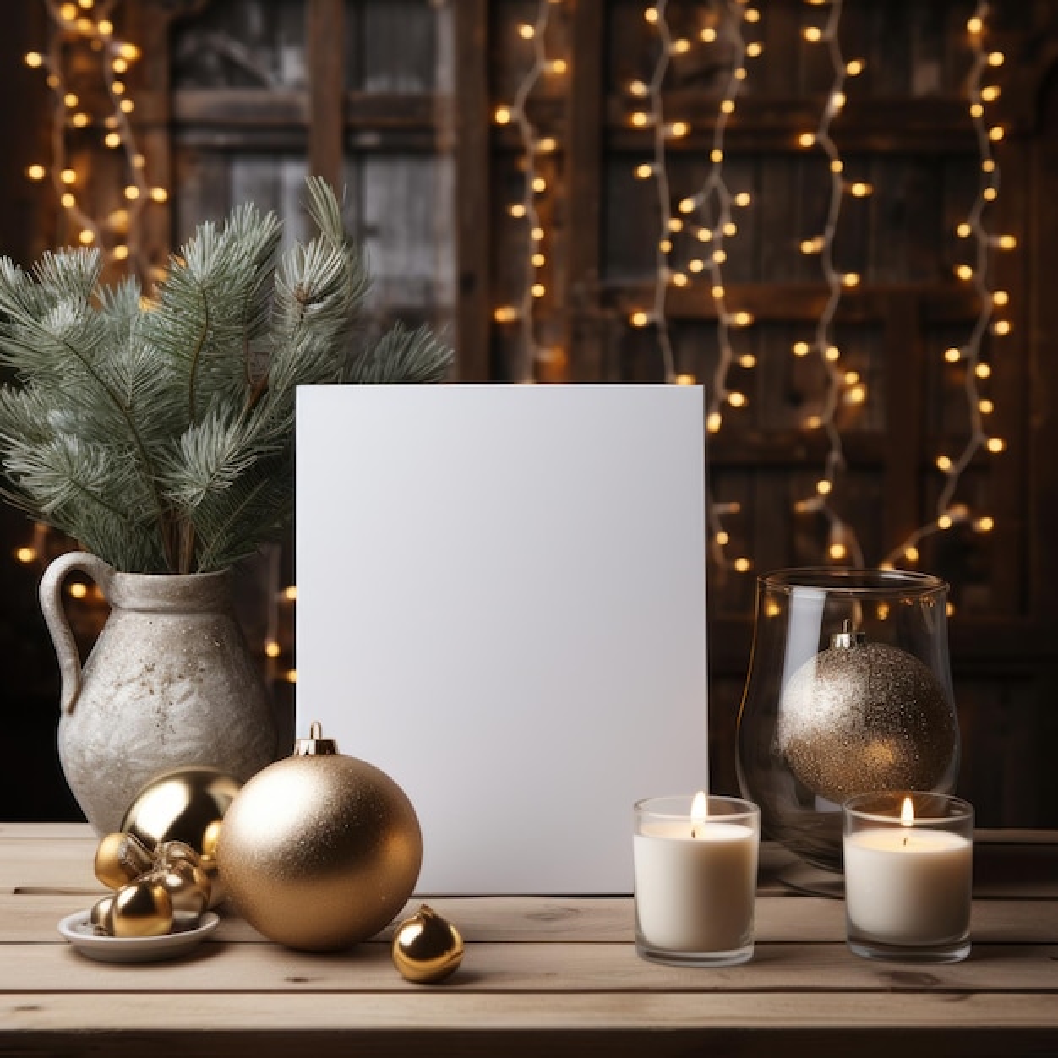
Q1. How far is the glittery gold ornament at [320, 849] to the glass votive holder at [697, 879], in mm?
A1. ~168 mm.

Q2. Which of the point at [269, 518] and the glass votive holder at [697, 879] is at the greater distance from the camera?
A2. The point at [269, 518].

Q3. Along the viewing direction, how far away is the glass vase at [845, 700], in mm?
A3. ~1002 mm.

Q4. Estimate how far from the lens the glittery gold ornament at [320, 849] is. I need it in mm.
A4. ~913 mm.

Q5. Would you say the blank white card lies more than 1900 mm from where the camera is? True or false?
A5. False.

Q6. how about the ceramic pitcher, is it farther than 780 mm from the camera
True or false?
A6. True.

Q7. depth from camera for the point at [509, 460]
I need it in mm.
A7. ~1037 mm.

